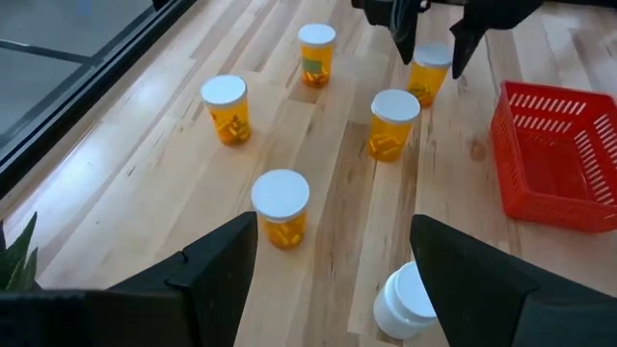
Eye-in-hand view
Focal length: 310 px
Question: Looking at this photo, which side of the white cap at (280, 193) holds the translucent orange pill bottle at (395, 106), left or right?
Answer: right

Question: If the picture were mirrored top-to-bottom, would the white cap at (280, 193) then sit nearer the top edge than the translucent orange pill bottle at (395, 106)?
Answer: yes

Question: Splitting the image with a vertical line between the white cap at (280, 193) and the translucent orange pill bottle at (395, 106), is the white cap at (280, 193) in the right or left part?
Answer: left

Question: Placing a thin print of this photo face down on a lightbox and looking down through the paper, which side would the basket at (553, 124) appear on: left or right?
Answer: left

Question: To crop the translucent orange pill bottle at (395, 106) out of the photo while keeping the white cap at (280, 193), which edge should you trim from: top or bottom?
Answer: top

